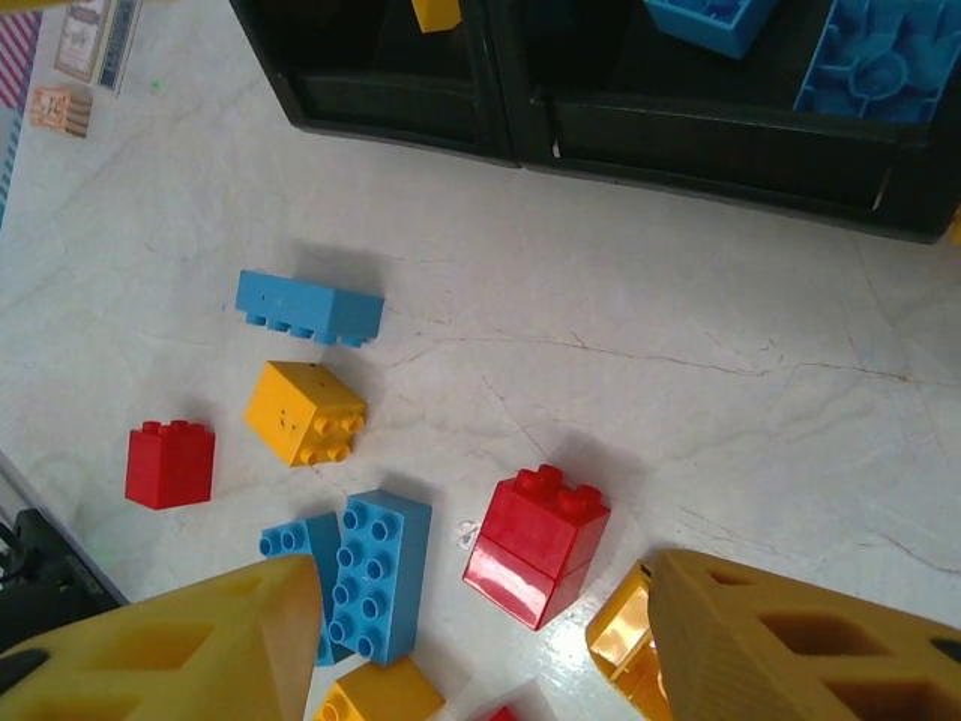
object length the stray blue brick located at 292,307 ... 71 millimeters
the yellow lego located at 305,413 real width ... 48 millimeters
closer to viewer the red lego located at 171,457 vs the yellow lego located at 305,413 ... The yellow lego
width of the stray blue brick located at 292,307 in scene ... 23 millimeters
